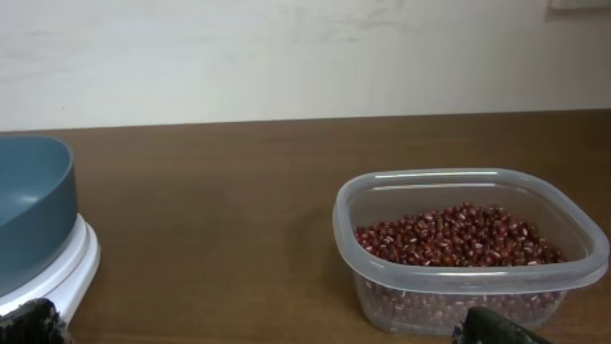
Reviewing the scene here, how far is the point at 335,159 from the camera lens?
515 millimetres

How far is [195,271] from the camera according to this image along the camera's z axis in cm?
34.7

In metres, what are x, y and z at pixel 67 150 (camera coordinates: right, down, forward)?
(-0.189, -0.017, 0.313)

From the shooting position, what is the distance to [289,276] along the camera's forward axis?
0.344m

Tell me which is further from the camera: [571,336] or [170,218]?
[170,218]

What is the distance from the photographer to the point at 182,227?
0.398 metres

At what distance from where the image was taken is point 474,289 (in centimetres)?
24.2

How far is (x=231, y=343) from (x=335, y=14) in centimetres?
42.9

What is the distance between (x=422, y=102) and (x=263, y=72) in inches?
9.15

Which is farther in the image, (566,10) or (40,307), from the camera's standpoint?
(566,10)

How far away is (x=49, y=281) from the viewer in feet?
0.938

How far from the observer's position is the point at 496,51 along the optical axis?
1.918 feet

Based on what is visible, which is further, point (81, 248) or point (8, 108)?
point (8, 108)

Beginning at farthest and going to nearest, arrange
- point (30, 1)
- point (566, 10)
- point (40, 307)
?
point (566, 10), point (30, 1), point (40, 307)

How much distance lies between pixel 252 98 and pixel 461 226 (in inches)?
14.62

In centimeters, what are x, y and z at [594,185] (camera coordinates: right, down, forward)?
(29.8, 1.4, 46.0)

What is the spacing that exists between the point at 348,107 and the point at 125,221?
13.91 inches

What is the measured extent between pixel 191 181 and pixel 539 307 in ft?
1.147

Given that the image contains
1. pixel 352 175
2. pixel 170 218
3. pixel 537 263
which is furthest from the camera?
pixel 352 175

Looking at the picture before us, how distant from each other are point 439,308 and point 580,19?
19.42 inches

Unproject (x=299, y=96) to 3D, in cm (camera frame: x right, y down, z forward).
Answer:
(-0.9, -10.9, 60.7)

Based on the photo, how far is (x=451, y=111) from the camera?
62.6 centimetres

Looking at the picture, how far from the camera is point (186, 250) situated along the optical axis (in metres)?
0.370
